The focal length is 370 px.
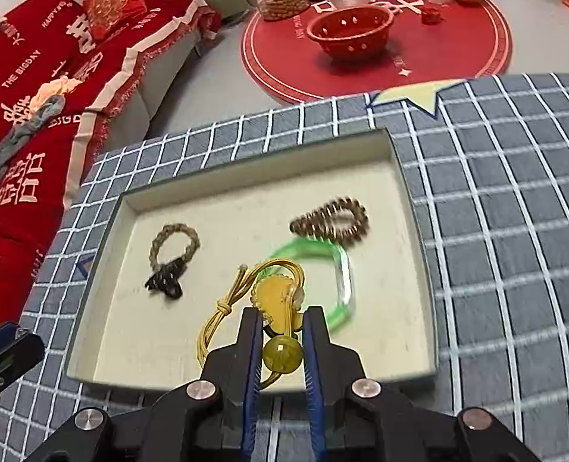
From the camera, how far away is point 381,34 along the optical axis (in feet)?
1.99

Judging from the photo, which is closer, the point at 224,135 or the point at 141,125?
the point at 224,135

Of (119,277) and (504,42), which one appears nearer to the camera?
(119,277)

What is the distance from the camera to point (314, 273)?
0.913 feet

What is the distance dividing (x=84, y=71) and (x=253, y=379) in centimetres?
171.2

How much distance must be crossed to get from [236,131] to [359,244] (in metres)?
0.24

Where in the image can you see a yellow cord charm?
(275, 297)

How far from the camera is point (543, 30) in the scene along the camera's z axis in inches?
49.65

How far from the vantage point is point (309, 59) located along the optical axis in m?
0.74

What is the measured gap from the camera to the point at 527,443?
0.514ft

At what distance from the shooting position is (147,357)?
281mm

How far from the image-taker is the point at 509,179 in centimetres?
26.9

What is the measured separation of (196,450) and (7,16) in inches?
87.66

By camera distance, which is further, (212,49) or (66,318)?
(212,49)

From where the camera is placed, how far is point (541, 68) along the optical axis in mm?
1118

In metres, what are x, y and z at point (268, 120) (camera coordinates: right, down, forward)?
(-0.019, -0.133, 0.428)

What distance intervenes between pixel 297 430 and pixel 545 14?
2.22 meters

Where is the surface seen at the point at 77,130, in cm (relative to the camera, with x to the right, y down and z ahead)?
(-66.9, -32.5, 102.0)
